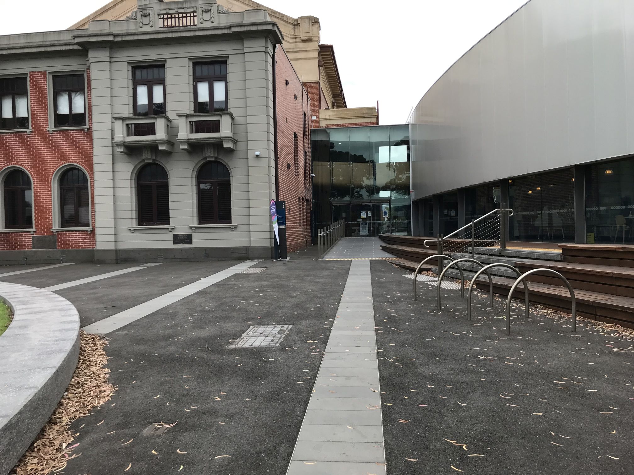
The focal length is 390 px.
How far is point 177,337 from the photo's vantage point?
584cm

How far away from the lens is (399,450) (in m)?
2.84

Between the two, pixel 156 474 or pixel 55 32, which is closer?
pixel 156 474

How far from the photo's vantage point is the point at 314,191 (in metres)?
29.4

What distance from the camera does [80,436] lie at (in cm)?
314

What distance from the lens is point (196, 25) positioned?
17047 millimetres

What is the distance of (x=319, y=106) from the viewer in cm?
3128

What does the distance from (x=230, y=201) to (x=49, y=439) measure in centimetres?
1495

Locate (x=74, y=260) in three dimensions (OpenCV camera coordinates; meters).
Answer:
(-11.24, 1.07, 18.27)

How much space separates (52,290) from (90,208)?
29.7 feet

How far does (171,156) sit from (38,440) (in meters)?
15.9

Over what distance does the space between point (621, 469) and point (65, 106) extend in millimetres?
22463

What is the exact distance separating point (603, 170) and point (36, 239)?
875 inches

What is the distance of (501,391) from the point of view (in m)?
3.83

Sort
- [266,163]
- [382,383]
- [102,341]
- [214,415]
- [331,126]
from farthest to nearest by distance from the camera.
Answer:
[331,126] > [266,163] > [102,341] > [382,383] > [214,415]

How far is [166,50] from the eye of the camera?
1736 cm

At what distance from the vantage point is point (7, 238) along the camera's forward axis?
18.5 meters

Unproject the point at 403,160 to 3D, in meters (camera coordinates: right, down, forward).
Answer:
(6.36, -5.65, 28.95)

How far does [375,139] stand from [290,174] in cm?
1006

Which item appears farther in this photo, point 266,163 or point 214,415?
point 266,163

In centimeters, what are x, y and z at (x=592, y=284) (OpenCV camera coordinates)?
(491, 84, 704)

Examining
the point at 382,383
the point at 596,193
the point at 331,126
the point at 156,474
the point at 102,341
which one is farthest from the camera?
the point at 331,126

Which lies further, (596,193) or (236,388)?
(596,193)
